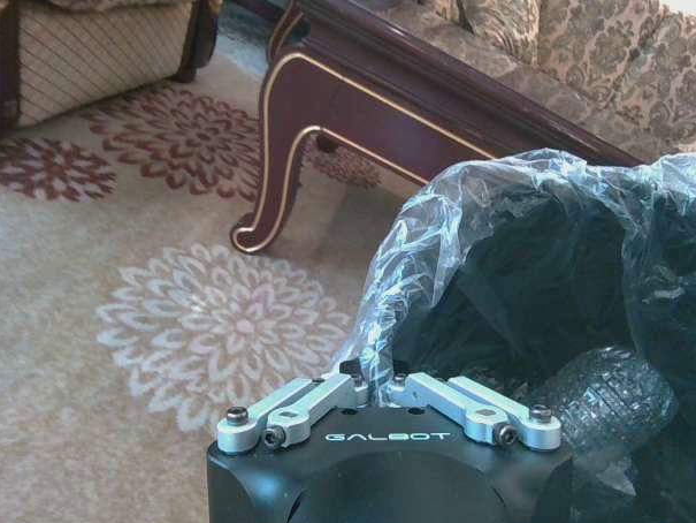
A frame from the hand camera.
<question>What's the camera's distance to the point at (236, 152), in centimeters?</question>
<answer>Maybe 125.9 cm.</answer>
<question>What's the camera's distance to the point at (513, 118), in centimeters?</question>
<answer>Maybe 69.4 cm.</answer>
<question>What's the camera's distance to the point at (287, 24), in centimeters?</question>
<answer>Maybe 188.2 cm.</answer>
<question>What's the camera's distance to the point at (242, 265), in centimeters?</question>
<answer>Maybe 91.4 cm.</answer>
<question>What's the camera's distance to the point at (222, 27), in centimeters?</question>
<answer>Maybe 210.4 cm.</answer>
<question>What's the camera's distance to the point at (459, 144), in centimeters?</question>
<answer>Maybe 74.5 cm.</answer>
